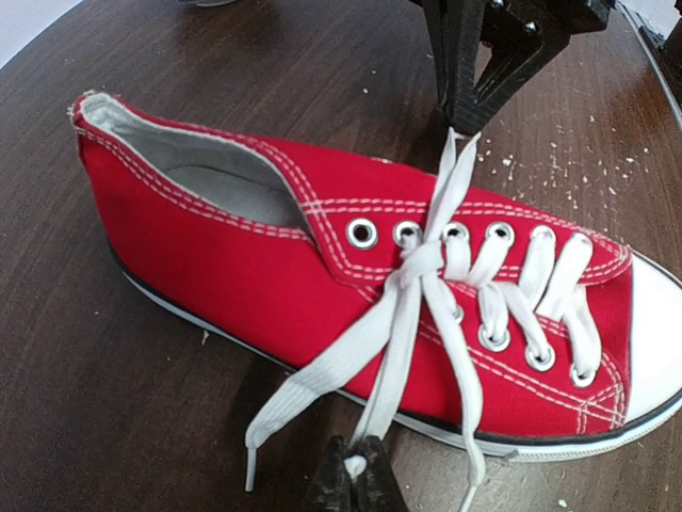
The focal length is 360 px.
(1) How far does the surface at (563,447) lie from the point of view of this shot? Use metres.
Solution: about 0.091 metres
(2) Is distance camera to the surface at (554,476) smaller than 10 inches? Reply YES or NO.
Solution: YES
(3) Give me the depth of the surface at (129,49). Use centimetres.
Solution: about 22.0 centimetres
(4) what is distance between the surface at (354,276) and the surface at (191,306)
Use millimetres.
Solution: about 52 millimetres
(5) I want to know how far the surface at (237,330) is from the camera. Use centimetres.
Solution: about 10.2 centimetres
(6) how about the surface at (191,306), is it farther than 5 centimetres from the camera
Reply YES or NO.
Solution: YES
